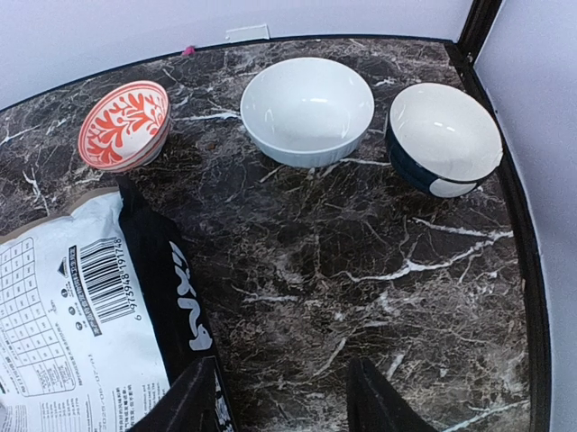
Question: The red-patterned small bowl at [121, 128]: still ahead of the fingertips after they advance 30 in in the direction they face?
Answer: Nope

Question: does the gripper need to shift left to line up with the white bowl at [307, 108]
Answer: Nope

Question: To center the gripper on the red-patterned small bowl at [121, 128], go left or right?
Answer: left

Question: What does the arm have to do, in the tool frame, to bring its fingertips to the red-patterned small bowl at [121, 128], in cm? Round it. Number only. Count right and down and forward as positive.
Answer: [-19, -4, 28]

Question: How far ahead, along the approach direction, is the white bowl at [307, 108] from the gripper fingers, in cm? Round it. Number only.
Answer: 26

